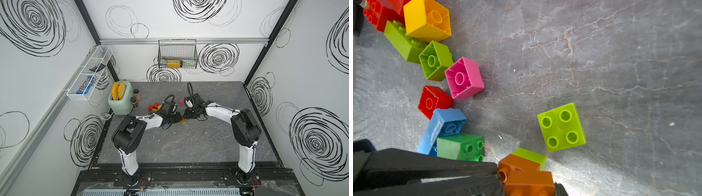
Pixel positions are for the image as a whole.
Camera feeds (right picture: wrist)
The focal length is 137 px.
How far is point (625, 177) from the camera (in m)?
0.113
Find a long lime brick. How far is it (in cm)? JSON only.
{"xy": [402, 45], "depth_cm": 17.0}
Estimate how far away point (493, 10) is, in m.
0.152
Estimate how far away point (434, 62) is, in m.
0.163
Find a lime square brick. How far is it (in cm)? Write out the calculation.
Pixel: (561, 127)
Edge pixels: (543, 135), (580, 122)
Size in pixels = √((580 - 543)² + (135 - 122)²) = 39 px
Physical size ≈ 3.2 cm
Depth = focal length × physical size / size in pixels = 137 × 3.2 / 39 = 11.2 cm
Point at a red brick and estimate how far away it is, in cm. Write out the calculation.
Pixel: (433, 102)
Edge pixels: (422, 112), (443, 90)
Size in pixels = √((443 - 422)² + (112 - 90)²) = 30 px
Physical size ≈ 3.7 cm
Depth = focal length × physical size / size in pixels = 137 × 3.7 / 30 = 16.9 cm
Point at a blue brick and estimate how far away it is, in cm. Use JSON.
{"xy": [445, 127], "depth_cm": 16.1}
